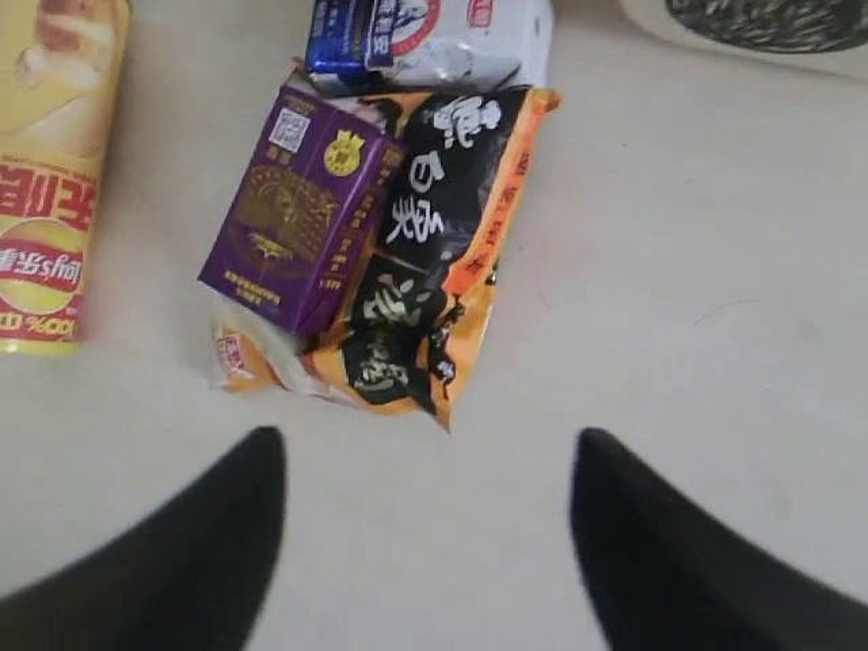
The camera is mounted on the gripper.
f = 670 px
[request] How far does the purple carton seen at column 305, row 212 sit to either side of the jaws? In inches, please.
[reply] Left 1.8 inches.
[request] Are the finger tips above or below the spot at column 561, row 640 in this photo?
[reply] Above.
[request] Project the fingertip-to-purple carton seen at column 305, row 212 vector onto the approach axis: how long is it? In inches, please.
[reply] 5.8 inches.
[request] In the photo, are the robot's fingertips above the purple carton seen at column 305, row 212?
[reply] No.
